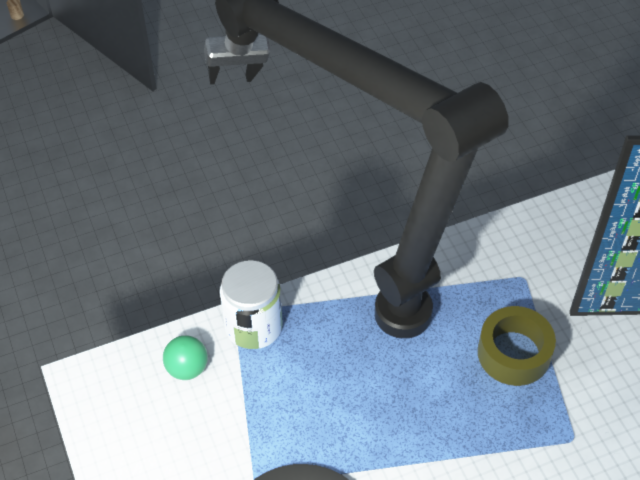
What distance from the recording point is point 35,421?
2.425m

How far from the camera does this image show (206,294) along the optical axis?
2620 millimetres

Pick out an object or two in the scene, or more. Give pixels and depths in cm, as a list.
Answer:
- ball [185, 357]: 161.8 cm
- jar [251, 304]: 159.9 cm

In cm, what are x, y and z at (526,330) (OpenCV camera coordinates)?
(31.5, 13.8, 169.4)

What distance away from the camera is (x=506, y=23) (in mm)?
3166

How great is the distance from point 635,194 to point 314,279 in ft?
1.891

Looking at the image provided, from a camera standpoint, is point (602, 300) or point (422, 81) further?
point (602, 300)

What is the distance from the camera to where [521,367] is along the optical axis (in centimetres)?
161.9

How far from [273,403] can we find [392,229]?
1151mm

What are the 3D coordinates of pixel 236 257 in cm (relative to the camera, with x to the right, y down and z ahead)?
(-20.1, 4.2, 268.3)

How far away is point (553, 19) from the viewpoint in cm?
317.5

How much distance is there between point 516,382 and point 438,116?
21.60 inches

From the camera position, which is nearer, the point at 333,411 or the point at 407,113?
the point at 407,113

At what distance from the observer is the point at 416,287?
5.291ft

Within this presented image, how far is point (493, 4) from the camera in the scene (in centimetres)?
321.3

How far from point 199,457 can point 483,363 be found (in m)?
0.442

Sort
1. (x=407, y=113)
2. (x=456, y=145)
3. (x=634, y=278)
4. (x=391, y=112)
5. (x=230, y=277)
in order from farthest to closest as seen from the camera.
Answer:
(x=391, y=112)
(x=230, y=277)
(x=634, y=278)
(x=407, y=113)
(x=456, y=145)

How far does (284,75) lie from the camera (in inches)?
119.96
